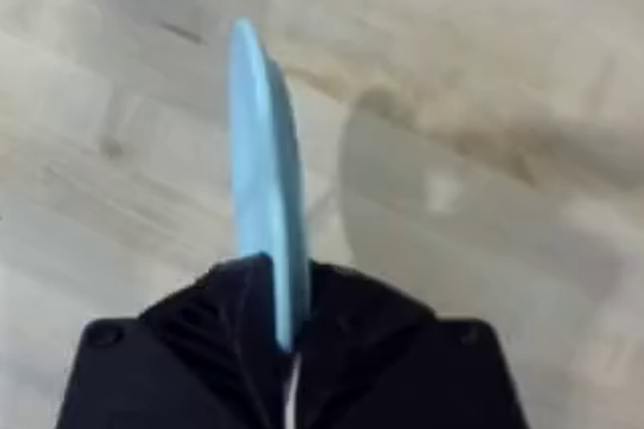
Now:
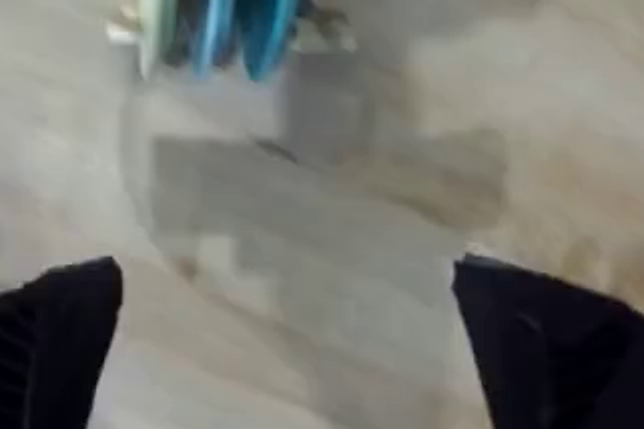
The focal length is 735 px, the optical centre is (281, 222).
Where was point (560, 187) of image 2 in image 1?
[448, 56]
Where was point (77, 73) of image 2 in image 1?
out of view
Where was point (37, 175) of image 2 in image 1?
out of view
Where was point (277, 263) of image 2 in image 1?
[187, 138]
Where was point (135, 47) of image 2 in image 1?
out of view
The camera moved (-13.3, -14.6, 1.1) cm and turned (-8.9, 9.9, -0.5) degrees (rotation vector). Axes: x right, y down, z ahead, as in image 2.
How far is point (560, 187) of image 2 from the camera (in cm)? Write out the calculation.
In image 1: (448, 56)
Lens distortion: small
Corrected for the turn = (448, 56) rotated by (8.9, -9.9, 0.5) degrees = (325, -63)
Disparity in y = -63 - 187 = -250 px
Pixels from centre = -63 - 222 = -285 px
Depth = (focal length · move down - pixels from centre · move ahead) / disparity = (735 · (-14.6) - (-285) · 1.1) / (-250) = (-10731 - (-313.5)) / (-250) = -10417.5 / (-250) = 41.7 cm
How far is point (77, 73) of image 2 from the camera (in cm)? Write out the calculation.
In image 1: out of view, so can't triangulate
Estimated depth ≈ 38.8 cm
